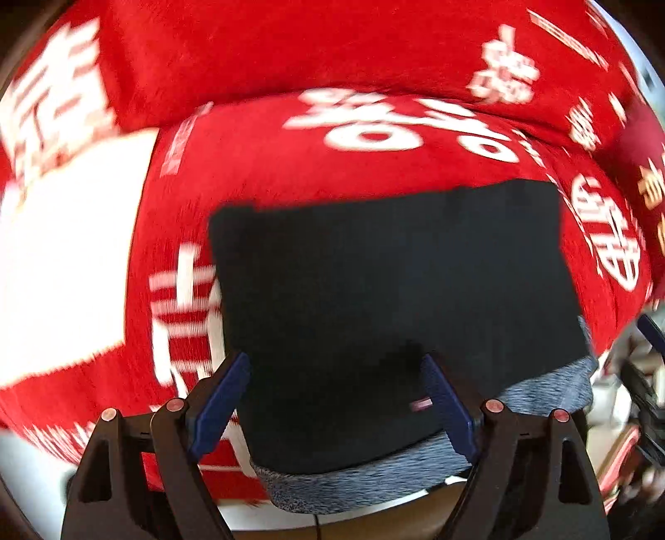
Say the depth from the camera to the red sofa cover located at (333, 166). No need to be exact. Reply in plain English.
That's 25 centimetres.
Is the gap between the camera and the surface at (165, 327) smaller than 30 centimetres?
Yep
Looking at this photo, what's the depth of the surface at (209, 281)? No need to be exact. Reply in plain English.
Somewhere near 20 centimetres.
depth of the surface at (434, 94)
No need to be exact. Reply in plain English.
The surface at (434, 94) sits about 34 centimetres away.
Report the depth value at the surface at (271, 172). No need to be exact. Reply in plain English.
Roughly 25 centimetres.
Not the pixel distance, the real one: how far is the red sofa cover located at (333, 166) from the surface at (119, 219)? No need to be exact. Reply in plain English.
The distance is about 26 centimetres.
